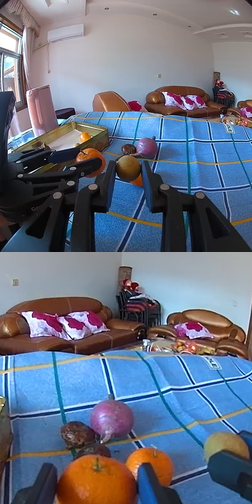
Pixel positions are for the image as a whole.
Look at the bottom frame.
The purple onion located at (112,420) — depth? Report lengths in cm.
~25.3 cm
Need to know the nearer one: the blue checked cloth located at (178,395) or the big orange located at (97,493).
the big orange
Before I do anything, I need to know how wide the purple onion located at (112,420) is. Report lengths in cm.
~5.1 cm
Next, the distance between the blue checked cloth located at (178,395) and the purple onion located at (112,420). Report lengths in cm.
~15.5 cm
